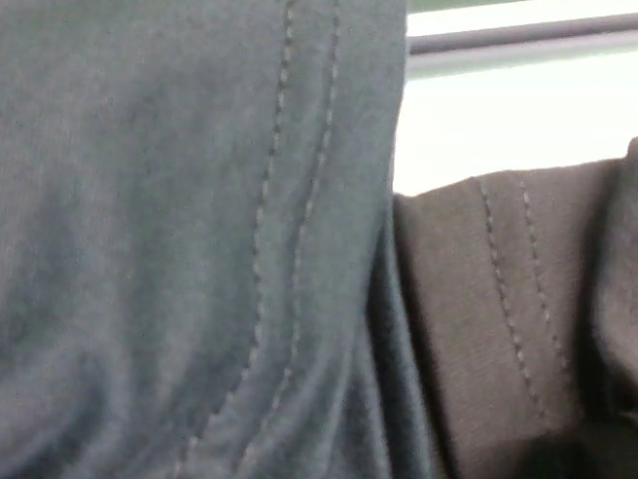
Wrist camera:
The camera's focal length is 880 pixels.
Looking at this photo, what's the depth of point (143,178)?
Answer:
3.5 in
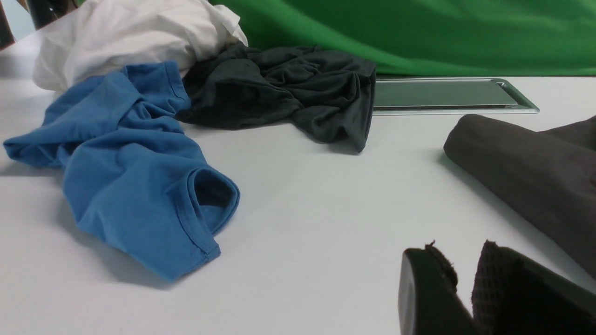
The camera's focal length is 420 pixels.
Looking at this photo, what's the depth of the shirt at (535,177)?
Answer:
14.1 in
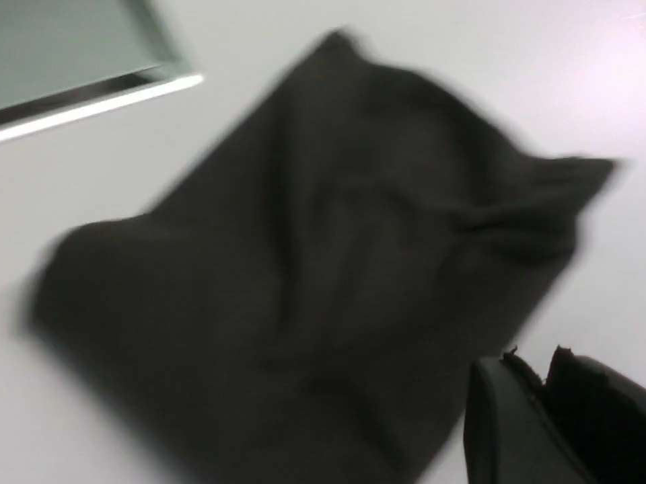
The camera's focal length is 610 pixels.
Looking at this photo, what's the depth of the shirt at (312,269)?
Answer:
16.2 in
